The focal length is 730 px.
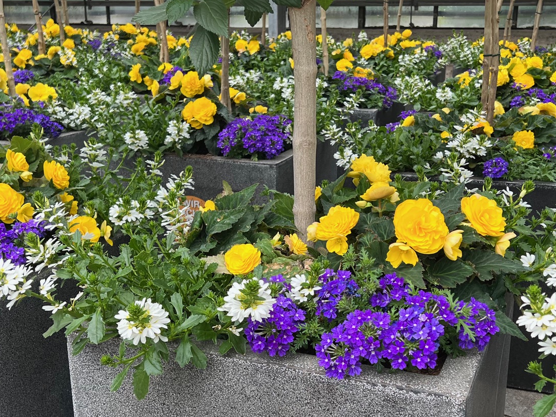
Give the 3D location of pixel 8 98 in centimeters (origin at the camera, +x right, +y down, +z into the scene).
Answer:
(-127, -52, 354)

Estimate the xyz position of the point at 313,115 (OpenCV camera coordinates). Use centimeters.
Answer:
(9, -22, 176)

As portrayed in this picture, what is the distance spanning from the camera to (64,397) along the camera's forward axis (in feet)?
6.16

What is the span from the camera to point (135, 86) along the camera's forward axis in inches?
181

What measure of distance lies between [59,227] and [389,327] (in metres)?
0.92

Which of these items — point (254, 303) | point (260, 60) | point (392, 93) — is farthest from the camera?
point (260, 60)

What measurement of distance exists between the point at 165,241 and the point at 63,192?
1.67 ft

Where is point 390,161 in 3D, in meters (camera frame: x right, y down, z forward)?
(0.46, -0.19, 2.99)

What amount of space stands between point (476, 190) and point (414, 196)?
2.74 ft

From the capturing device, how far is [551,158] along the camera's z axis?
3016 mm

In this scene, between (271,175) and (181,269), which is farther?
(271,175)

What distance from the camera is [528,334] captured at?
2.49 meters

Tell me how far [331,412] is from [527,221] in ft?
3.57

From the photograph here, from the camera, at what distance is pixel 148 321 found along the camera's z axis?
4.29 ft

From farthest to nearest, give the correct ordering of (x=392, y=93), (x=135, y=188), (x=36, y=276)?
(x=392, y=93) → (x=135, y=188) → (x=36, y=276)

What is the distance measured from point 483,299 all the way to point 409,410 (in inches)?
13.5

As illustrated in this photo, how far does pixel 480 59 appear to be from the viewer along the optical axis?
649 cm

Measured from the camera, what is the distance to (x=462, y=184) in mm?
1837

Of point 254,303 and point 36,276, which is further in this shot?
point 36,276

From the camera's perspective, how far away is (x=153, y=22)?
1.38 metres

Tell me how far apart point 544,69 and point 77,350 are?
13.2ft

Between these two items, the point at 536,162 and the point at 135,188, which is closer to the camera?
the point at 135,188

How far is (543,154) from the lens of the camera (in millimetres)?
3063
